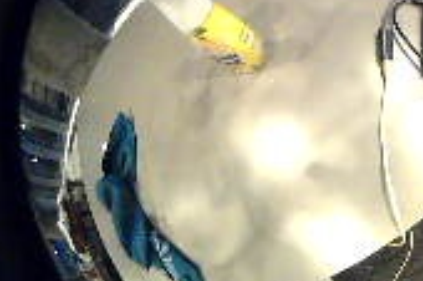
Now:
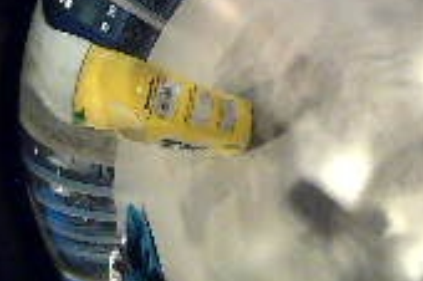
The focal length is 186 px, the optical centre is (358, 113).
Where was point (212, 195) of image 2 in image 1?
[224, 95]
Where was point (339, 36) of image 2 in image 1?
[316, 30]
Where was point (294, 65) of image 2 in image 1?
[291, 38]
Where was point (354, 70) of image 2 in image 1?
[318, 48]
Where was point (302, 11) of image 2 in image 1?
[300, 9]
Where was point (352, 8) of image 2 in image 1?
[325, 18]
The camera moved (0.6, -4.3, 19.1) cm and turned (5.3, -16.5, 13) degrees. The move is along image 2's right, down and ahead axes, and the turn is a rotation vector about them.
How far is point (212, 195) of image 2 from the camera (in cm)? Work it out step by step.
Same point in image 1: (224, 95)
Lens distortion: too large to triangulate
Estimated depth: about 15.2 cm
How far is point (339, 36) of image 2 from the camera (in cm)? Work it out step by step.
Same point in image 1: (316, 30)
Lens distortion: too large to triangulate
Estimated depth: about 15.4 cm
